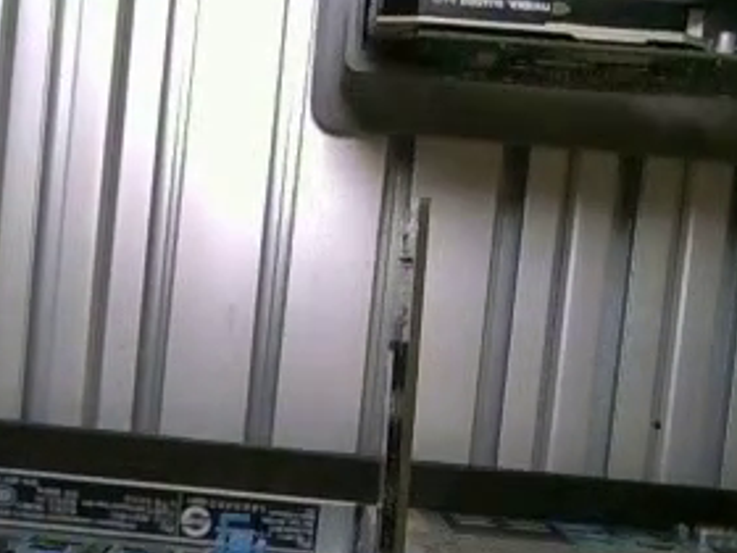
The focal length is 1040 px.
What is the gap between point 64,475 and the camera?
1.092ft

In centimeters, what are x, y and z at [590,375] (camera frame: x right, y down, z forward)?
(7.6, 3.5, 36.3)

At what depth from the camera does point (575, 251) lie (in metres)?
0.37

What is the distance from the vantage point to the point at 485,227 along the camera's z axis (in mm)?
364

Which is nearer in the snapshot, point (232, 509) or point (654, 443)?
point (232, 509)

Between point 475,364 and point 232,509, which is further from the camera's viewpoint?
point 475,364

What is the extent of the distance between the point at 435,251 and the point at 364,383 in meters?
0.05

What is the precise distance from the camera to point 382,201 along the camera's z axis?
0.36 m

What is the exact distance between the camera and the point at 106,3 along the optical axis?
0.36 metres

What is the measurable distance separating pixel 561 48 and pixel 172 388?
0.17 meters

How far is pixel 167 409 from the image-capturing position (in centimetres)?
34.9

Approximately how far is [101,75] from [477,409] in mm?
172

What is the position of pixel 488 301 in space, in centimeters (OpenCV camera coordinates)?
(4.1, 0.9, 36.2)

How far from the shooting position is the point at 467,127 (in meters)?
0.36

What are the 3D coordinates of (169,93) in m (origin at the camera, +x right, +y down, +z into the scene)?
(-0.068, -0.062, 0.358)

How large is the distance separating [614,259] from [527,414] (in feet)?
0.20

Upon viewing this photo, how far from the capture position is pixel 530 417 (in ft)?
1.18

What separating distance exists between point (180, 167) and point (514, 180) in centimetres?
11.4

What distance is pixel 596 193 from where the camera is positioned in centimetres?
36.8

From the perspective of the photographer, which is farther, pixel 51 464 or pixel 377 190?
pixel 377 190

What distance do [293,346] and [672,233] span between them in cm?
13.6
